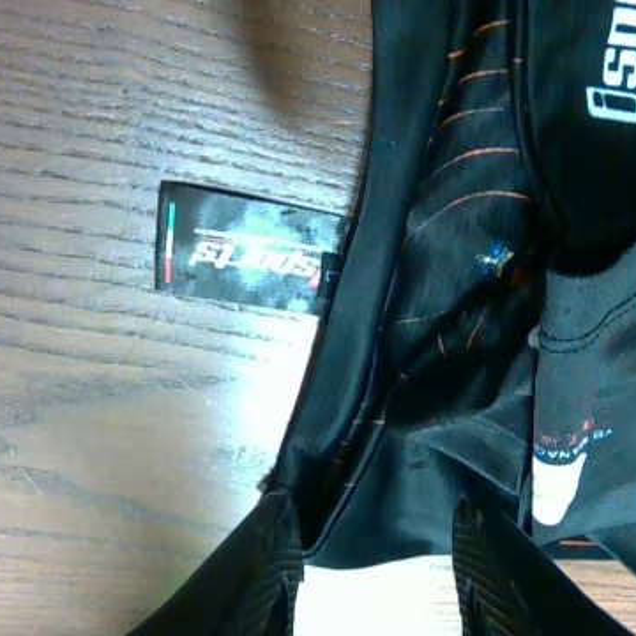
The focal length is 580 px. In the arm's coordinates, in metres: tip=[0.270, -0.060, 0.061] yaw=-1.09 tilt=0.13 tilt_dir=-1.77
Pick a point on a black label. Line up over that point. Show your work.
Black label: pixel (251, 249)
Spot straight below the gripper: (347, 305)
Error right in the image ≈ -0.024 m
Error up in the image ≈ 0.017 m
Image right, in the arm's axes = (cos(yaw), sin(yaw)) = (cos(-1.09), sin(-1.09)) = (0.462, -0.887)
Image up, in the arm's axes = (-sin(yaw), cos(yaw)) = (0.887, 0.462)
Move = error right × image right + error up × image up = -0.024 × (0.462, -0.887) + 0.017 × (0.887, 0.462) = (0.004, 0.029) m
Goal = tip + move = (0.270, -0.060) + (0.004, 0.029) = (0.274, -0.031) m
Distance to move = √(0.004² + 0.029²) = 0.029 m
Lined up before the move (within 0.02 m)? 0.029 ≥ 0.02, so no
